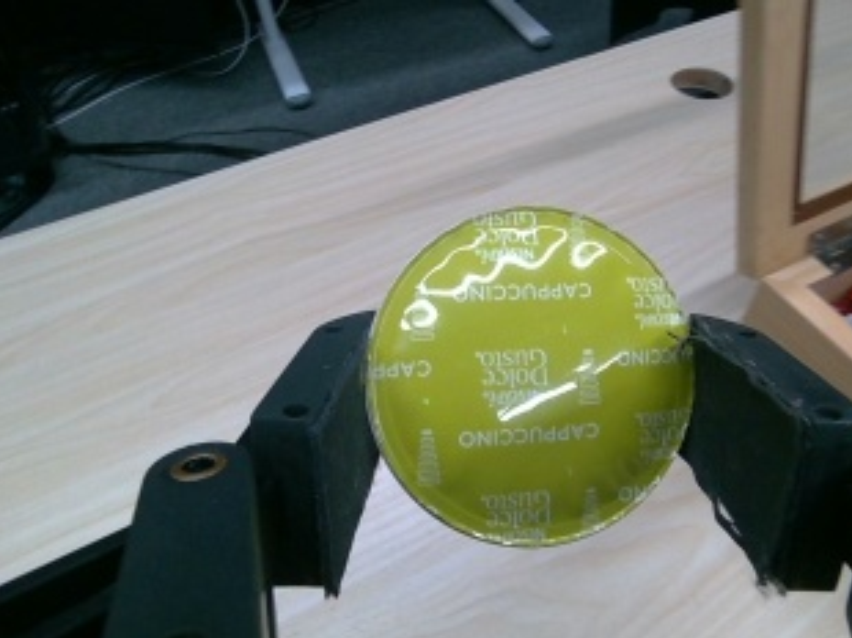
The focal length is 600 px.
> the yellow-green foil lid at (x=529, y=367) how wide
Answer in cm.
about 4.7 cm
